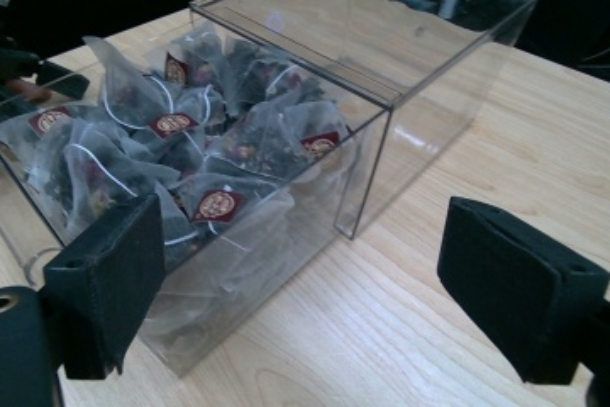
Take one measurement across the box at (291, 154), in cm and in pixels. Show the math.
True size ≈ 17.4 cm
Edge pixels: (187, 25), (356, 233)
Apparent size = √((356 − 187)² + (233 − 25)²) = 268 px
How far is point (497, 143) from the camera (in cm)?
32.0
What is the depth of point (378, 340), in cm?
21.0
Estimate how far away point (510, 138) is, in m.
0.325
